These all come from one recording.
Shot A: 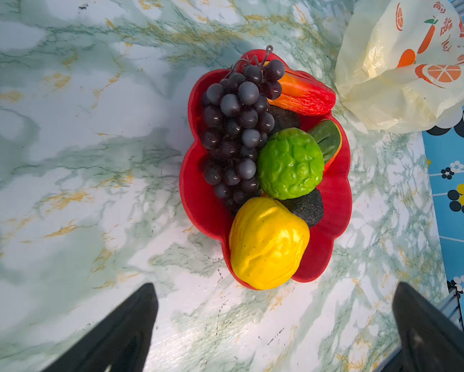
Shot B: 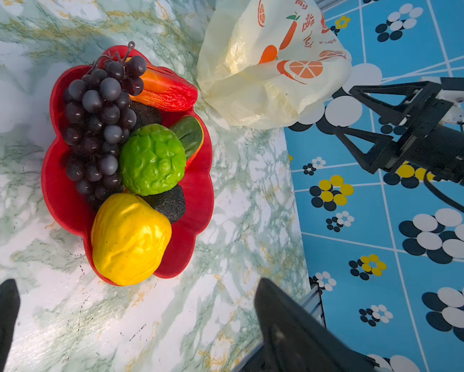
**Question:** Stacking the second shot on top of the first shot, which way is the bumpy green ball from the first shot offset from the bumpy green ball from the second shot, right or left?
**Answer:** Right

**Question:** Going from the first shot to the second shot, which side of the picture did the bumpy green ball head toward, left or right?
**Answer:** Left

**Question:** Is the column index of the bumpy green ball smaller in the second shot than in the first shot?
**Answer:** Yes

